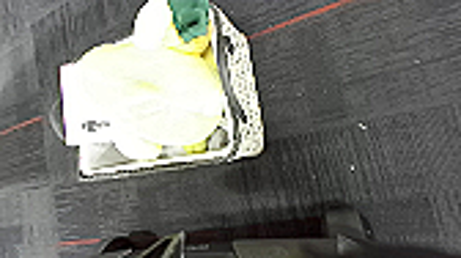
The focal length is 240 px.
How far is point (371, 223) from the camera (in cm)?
46.4
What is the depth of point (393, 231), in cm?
44.9
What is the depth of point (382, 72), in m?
0.47
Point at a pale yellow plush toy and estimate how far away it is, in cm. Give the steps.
Location: (149, 75)
Edges: (87, 91), (214, 69)
Size in pixels = √((214 − 87)² + (91 − 69)²) = 129 px
Physical size ≈ 20.4 cm
Distance from the camera = focal length × physical size ÷ size in pixels = 240 × 20.4 ÷ 129 = 38.0 cm
